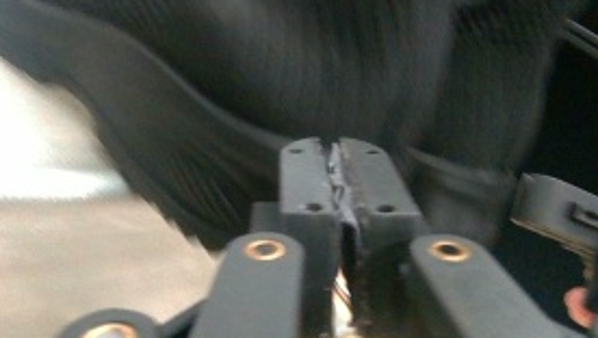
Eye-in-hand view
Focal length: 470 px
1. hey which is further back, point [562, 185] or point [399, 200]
point [562, 185]
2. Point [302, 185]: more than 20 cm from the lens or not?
nope
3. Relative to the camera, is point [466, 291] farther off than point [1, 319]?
nope
